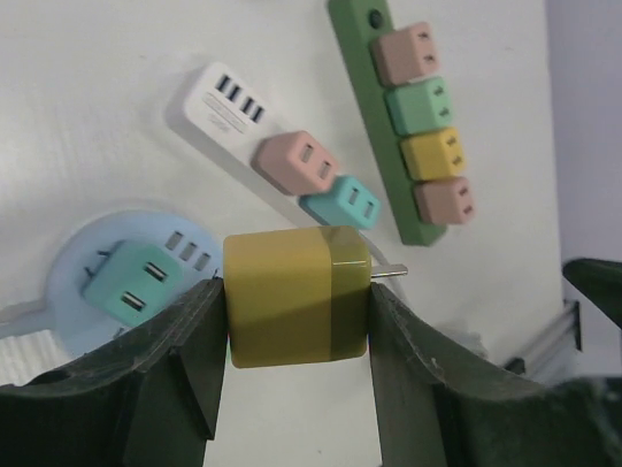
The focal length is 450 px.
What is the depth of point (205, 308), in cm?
11.3
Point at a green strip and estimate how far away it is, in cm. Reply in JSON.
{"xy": [361, 28], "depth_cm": 37.5}
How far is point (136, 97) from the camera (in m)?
0.288
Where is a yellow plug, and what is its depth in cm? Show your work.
Location: (290, 286)
Edges: (294, 229), (306, 363)
Size in the image = sqrt((306 - 294)**2 + (363 - 229)**2) = 135 px
Actual size ~ 4.3 cm
Distance = focal length * actual size / size in the image = 450 * 4.3 / 135 = 14.3 cm
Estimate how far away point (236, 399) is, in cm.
34.8
